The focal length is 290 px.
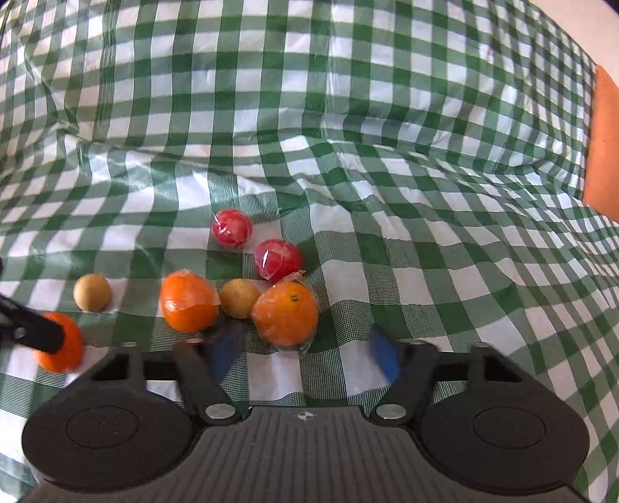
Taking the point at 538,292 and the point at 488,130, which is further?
the point at 488,130

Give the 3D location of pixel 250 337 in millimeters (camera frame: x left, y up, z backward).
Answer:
(35, -48, -170)

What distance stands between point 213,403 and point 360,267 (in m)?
0.156

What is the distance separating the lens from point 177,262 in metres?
0.199

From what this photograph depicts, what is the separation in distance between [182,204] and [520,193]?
511mm

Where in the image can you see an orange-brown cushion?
(603,147)

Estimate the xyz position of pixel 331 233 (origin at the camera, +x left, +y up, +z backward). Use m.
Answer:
(-0.018, 0.019, -0.216)

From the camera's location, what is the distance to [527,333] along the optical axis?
177 mm

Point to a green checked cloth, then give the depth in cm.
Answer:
(348, 115), 36.1 cm

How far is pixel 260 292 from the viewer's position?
194 millimetres

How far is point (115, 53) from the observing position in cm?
26.0

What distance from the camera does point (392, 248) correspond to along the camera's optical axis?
221 mm

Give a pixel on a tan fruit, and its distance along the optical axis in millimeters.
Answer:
[239, 299], 172 millimeters

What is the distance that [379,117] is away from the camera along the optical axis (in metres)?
0.367

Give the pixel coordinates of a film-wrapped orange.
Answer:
[288, 317]

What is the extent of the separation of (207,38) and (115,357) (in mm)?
392

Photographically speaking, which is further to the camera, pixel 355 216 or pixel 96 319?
pixel 355 216

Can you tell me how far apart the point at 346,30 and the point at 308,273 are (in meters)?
0.342

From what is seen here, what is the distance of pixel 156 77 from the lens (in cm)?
29.8

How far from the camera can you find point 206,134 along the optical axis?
34.6 cm

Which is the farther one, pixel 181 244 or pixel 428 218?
pixel 428 218
